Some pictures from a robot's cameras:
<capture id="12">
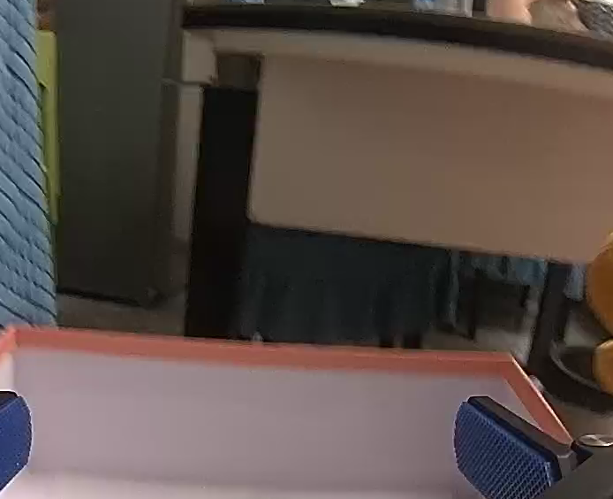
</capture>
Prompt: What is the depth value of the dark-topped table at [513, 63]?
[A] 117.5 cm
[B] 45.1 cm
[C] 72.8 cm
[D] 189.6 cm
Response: B

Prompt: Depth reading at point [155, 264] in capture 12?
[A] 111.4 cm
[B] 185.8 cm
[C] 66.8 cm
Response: B

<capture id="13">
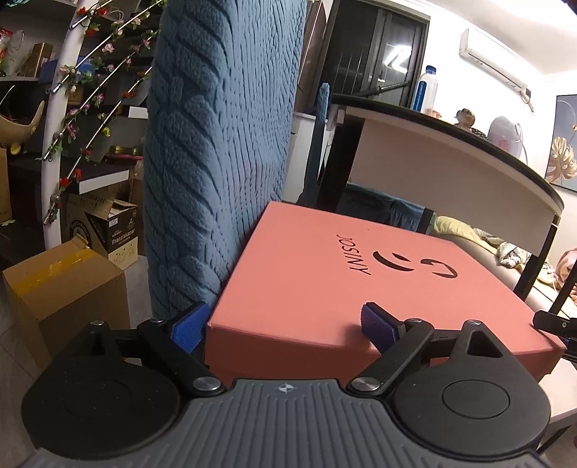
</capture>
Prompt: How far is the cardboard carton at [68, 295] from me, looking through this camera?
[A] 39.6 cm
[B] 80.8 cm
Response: A

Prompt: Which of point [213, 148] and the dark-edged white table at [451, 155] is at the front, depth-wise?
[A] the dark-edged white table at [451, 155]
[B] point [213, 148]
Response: B

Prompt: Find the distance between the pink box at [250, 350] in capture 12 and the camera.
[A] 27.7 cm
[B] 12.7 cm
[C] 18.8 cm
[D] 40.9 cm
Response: D

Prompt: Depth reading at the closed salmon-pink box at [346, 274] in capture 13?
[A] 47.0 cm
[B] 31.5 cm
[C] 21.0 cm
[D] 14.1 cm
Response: C

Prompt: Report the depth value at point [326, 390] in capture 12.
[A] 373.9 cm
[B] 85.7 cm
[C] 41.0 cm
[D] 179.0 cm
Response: C

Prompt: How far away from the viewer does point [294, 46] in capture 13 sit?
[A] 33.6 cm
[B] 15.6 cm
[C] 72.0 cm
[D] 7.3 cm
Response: A

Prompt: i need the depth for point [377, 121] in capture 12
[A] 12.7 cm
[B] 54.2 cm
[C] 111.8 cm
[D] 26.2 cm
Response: B

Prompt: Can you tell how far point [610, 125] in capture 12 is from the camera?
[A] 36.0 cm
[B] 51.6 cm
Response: B

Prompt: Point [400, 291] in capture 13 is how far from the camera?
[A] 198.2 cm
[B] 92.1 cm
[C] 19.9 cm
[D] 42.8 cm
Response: C

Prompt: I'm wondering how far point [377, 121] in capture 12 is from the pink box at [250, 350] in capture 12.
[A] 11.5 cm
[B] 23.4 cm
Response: B

